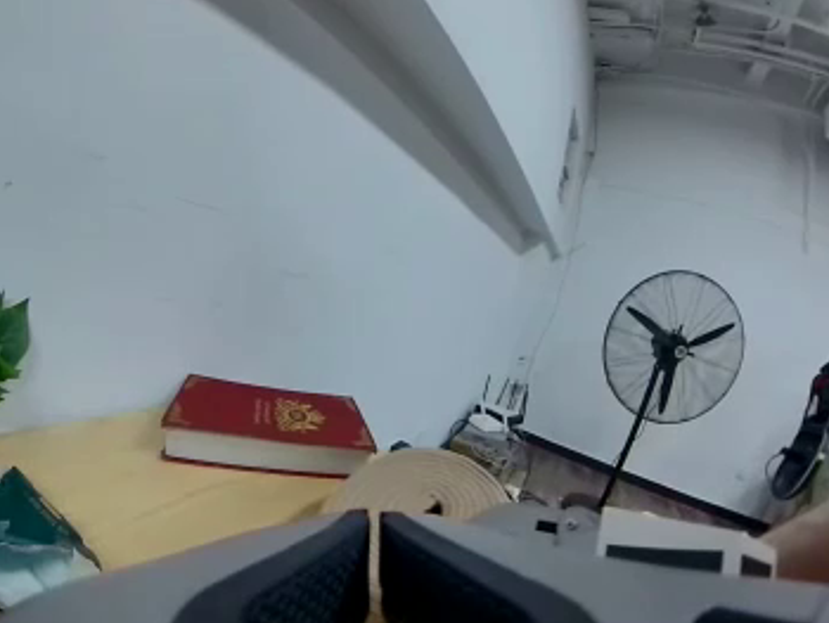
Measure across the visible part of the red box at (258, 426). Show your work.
Actual span ≈ 27.9 cm
Edge pixels: (165, 416), (374, 440)
Apparent span = √((374 − 165)² + (440 − 416)²) = 210 px
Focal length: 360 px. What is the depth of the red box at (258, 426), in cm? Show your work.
Distance from the camera = focal length × actual span ÷ apparent span = 360 × 27.9 ÷ 210 = 47.8 cm
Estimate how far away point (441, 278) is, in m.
1.24
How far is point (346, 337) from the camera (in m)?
0.88
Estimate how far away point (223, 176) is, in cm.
49.2
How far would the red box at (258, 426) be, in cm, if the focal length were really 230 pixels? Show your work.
Distance from the camera = focal length × actual span ÷ apparent span = 230 × 27.9 ÷ 210 = 30.6 cm
